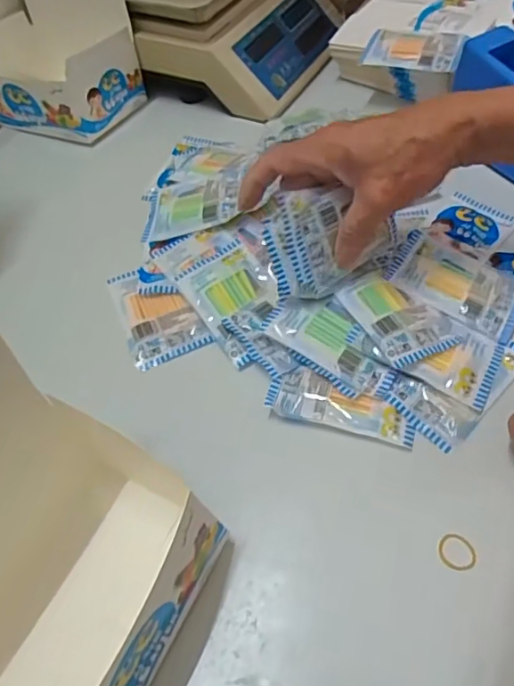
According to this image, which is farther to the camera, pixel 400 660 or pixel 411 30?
pixel 411 30

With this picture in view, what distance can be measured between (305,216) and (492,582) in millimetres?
250

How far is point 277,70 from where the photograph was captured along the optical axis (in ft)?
1.995

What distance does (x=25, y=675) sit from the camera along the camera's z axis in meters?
0.316

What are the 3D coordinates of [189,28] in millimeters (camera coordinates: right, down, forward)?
(-72, -334, 575)

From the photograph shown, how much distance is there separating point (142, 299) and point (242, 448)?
6.07 inches

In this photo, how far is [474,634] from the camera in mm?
306

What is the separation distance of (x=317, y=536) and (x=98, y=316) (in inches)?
11.87

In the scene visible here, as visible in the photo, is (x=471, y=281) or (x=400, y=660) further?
(x=471, y=281)

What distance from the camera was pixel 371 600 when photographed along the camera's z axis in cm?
32.2

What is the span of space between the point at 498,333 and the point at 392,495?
144 millimetres

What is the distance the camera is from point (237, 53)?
23.02 inches

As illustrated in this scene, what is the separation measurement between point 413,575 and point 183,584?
0.424 ft

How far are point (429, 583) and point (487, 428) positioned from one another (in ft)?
0.342

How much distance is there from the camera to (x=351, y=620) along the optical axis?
0.318 meters

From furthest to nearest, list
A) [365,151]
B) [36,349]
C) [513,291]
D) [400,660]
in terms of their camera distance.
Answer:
[36,349], [513,291], [365,151], [400,660]

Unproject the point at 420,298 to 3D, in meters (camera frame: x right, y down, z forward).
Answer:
(0.124, -0.034, 0.413)

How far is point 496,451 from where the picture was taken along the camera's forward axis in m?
0.353

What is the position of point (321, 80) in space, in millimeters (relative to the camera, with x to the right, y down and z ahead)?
(75, -309, 631)

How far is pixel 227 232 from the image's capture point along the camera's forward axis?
0.471m

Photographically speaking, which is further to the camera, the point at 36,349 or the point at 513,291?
the point at 36,349

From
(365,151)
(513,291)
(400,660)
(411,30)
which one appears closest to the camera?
(400,660)

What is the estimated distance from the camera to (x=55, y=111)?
582 millimetres
